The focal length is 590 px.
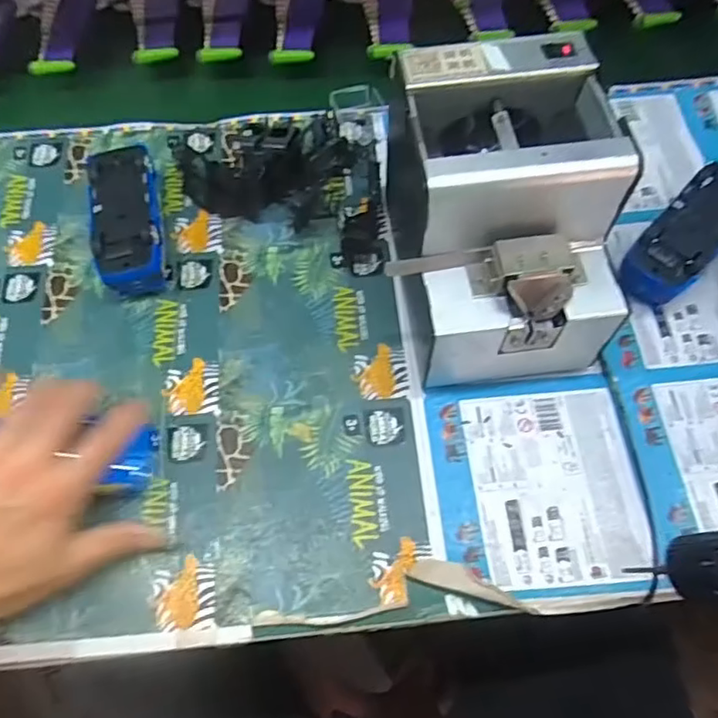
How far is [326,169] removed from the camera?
51.1 centimetres

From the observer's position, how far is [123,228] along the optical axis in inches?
18.05

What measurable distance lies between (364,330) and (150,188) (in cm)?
20.7

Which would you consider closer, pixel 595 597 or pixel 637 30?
pixel 595 597

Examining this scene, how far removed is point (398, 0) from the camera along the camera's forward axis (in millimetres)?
616

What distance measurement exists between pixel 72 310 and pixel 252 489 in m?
0.213

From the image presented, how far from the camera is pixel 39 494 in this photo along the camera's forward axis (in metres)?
0.346

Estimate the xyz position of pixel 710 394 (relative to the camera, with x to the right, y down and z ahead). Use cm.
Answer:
(25.6, 2.6, 43.5)

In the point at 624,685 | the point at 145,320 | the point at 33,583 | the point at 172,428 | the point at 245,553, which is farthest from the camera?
the point at 624,685

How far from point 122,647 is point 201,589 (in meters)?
0.056

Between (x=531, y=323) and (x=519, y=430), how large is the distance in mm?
86

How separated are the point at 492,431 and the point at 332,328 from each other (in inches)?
5.68

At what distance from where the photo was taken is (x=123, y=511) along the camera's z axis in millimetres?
390

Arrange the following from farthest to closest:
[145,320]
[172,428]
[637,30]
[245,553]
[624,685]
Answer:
1. [637,30]
2. [624,685]
3. [145,320]
4. [172,428]
5. [245,553]

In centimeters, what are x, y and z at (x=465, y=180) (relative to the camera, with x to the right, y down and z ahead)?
(6.0, -10.1, 33.9)

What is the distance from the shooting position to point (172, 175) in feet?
1.760

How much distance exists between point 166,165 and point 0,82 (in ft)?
0.721

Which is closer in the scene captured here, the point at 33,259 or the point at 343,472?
the point at 343,472

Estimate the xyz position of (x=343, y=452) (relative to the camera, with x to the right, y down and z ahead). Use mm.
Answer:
(-11, 66, 414)

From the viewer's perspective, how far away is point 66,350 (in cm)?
45.4

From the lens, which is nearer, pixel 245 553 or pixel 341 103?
pixel 245 553

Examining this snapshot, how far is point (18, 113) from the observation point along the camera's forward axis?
61.6cm

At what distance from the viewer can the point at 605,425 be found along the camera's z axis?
16.69 inches
